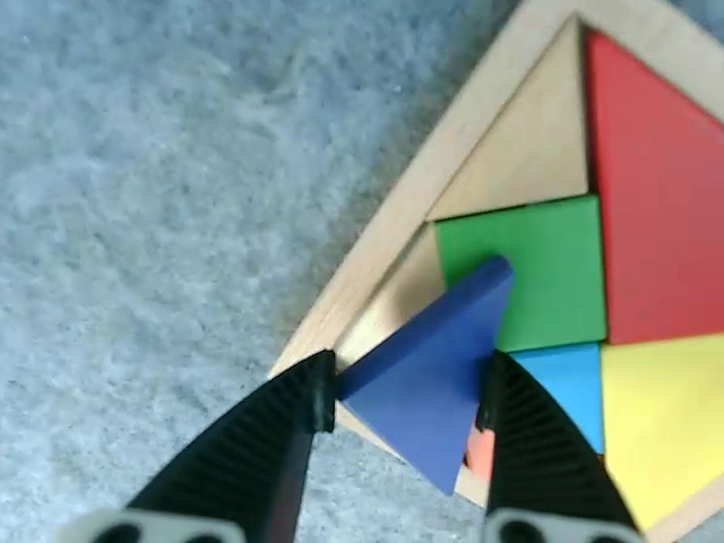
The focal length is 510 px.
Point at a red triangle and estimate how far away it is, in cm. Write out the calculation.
Position in the image: (656, 192)
Edge pixels: (651, 71), (674, 336)
Span in the image = √((674 − 651)² + (336 − 71)²) = 266 px
Physical span ≈ 6.2 cm
Depth = focal length × physical span / span in the image = 510 × 6.2 / 266 = 11.9 cm
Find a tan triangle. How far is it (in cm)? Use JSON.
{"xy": [532, 148], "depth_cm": 10.9}
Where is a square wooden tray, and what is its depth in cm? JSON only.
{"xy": [453, 140], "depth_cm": 11.0}
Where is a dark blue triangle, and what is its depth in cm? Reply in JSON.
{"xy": [436, 375], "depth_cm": 11.3}
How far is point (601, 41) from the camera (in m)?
0.099
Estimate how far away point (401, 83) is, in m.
0.114
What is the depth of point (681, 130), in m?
0.104
